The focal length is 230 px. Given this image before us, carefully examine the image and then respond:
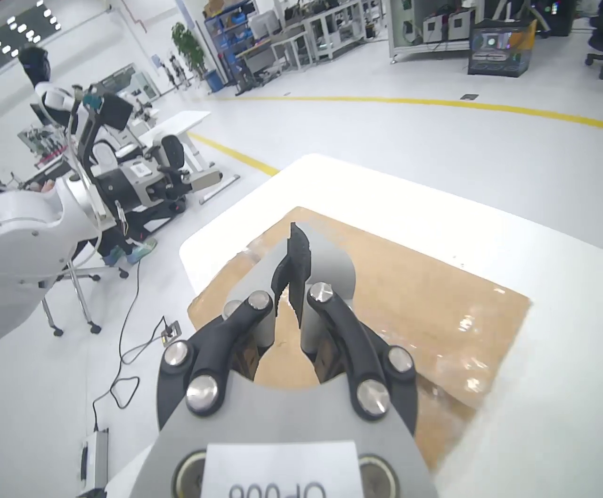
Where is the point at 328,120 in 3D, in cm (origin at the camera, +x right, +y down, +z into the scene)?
(39.1, -130.6, 235.5)

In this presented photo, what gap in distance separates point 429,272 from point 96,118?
391 mm

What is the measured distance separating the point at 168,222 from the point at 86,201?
210.0 centimetres

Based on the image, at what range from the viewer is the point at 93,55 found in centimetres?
449.1

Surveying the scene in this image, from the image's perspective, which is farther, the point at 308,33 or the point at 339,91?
the point at 308,33

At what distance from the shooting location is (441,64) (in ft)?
7.443

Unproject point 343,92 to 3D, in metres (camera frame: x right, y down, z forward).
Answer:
(0.656, -1.879, 2.724)

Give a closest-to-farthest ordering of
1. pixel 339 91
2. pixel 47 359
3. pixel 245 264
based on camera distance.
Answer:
pixel 245 264 → pixel 47 359 → pixel 339 91

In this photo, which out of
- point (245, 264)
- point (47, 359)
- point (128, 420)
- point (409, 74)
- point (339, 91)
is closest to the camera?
point (245, 264)

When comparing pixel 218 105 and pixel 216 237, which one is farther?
pixel 218 105

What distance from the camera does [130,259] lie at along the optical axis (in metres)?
1.892

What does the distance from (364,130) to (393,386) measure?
2.272 metres

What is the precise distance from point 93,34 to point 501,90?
24.052 ft

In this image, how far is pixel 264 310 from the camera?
0.269 feet

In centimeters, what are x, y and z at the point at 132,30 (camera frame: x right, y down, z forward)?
(-356.4, -483.2, 464.9)

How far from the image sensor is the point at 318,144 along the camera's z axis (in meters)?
2.100

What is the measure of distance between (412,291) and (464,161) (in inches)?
62.11

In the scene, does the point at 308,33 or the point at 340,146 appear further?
the point at 308,33

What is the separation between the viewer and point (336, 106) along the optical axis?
253.1 centimetres

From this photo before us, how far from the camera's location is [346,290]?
97mm

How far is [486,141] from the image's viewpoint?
4.471 feet

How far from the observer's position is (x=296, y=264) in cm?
11.4

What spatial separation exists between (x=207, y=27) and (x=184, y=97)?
5.120 ft
